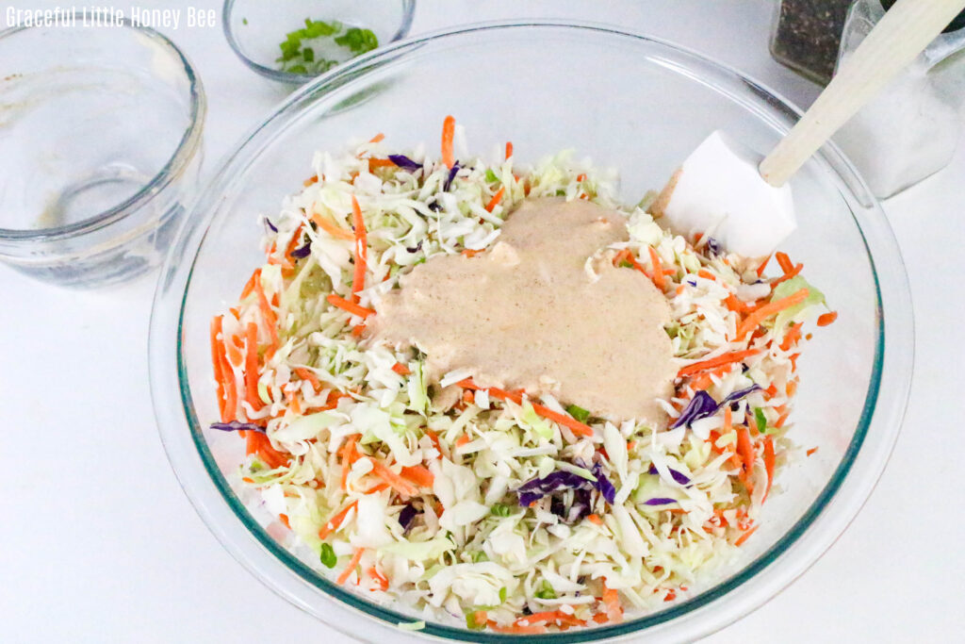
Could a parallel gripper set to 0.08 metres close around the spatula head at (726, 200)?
yes
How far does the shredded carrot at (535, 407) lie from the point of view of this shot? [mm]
446
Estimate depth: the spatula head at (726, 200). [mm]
474
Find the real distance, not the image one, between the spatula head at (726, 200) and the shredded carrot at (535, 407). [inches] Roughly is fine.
4
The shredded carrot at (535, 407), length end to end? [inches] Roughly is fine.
2
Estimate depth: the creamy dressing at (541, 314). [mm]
458
